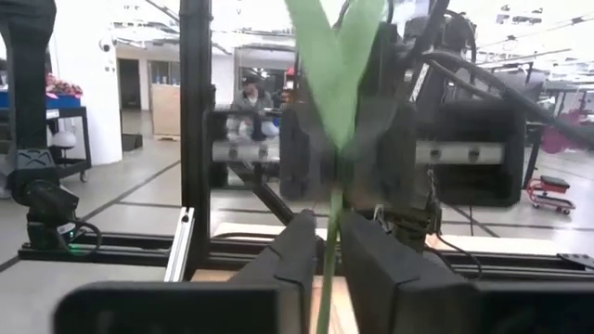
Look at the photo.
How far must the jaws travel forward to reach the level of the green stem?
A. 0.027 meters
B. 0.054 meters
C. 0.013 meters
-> C. 0.013 meters
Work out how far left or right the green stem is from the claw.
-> 0.005 meters right
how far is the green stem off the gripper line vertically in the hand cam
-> 0.003 meters up
